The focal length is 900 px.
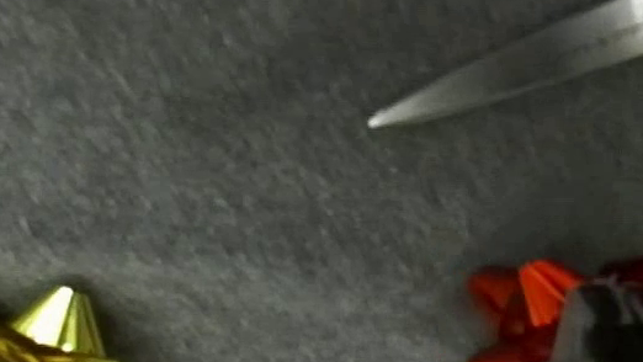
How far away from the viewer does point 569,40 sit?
166 millimetres

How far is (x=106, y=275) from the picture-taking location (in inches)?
8.11

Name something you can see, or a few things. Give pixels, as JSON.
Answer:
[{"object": "red bow", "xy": [527, 357]}]

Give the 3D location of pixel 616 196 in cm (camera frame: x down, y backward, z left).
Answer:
(0.3, -18.9, -6.3)

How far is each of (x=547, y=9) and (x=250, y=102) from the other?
0.060 metres

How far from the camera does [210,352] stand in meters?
0.217

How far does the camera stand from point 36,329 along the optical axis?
203 mm

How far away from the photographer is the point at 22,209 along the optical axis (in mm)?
199

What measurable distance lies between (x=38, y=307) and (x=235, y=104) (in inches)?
2.52

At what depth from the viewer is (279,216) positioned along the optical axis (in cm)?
19.6

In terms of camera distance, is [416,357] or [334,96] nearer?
[334,96]

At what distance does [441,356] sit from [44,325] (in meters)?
0.088

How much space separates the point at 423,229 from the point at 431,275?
0.012 m

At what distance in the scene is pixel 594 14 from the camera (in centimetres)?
16.3

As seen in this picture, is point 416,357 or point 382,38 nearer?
point 382,38

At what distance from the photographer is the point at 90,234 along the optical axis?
0.201 meters

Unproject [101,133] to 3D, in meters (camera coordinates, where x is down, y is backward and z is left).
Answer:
(-0.009, -0.189, 0.042)
